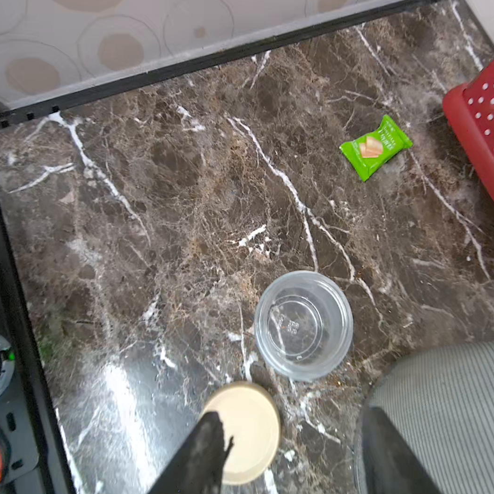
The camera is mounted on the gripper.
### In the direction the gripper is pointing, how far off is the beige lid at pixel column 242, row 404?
14.9 cm.

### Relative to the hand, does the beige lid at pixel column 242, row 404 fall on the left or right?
Left.

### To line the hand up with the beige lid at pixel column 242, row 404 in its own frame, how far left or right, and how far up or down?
5.1 cm left; 17.8 cm down.

